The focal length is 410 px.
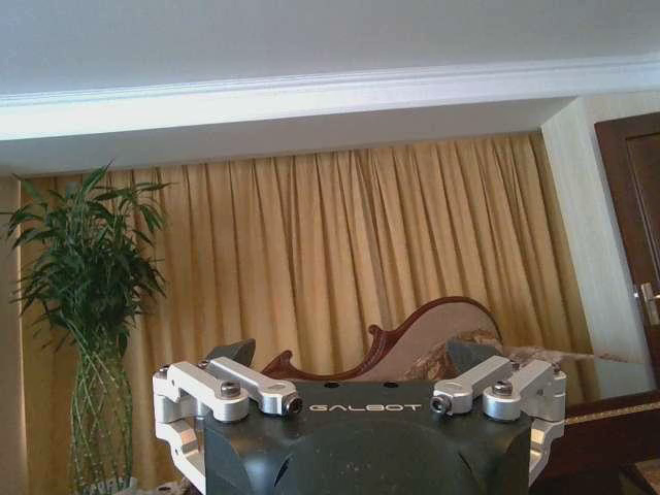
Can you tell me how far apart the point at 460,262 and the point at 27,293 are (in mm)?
2929

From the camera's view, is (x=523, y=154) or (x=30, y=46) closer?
(x=30, y=46)

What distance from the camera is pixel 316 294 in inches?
121.95

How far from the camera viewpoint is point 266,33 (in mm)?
2028

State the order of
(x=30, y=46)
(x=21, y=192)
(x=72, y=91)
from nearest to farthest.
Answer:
1. (x=30, y=46)
2. (x=72, y=91)
3. (x=21, y=192)

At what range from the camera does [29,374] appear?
2.782 m

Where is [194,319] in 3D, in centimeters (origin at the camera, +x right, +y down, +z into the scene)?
(-100.3, 48.8, 297.0)

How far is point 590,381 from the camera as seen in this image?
306.5cm

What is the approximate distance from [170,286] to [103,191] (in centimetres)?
84.7

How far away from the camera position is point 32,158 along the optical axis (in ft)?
8.315

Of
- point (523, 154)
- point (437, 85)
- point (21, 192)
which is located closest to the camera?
point (437, 85)

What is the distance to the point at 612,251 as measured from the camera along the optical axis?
254.4 cm

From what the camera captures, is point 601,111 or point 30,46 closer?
point 30,46

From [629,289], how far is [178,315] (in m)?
2.971

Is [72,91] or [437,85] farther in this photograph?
[437,85]

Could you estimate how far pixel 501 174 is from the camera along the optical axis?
344.8 cm

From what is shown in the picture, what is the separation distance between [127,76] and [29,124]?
0.629 meters

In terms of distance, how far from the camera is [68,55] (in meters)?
1.992

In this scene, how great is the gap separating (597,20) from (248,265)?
2684mm

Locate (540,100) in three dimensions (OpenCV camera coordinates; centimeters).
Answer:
(137.9, -100.1, 266.2)

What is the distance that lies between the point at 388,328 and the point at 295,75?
1.864 m

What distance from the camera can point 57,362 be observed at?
9.343 feet

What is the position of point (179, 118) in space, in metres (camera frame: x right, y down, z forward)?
(-0.885, -0.785, 2.365)
